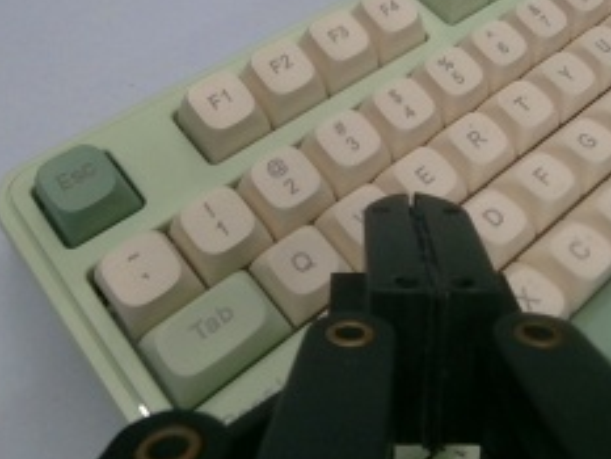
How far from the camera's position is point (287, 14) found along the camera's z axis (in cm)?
21.5

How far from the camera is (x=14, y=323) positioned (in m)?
0.155

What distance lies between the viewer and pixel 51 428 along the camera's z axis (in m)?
0.141

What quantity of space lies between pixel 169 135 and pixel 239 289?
4.9 cm

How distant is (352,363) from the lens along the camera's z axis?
67mm

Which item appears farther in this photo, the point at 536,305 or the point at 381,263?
the point at 536,305

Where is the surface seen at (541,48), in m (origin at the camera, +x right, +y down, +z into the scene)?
(0.070, -0.053, 0.161)

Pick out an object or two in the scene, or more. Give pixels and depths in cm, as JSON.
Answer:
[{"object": "keyboard", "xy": [531, 119], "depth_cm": 14.8}]

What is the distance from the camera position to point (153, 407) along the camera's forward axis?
0.384 feet

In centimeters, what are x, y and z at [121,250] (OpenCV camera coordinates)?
(-3.9, 0.4, 12.5)

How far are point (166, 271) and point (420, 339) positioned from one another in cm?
6.4

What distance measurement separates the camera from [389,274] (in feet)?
0.265

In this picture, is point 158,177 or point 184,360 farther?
point 158,177

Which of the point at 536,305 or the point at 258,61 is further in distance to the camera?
the point at 258,61

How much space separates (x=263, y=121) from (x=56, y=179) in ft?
0.164

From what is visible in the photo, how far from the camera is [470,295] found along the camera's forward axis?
0.076 m

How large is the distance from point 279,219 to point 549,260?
0.063 meters

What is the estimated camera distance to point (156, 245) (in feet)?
0.411
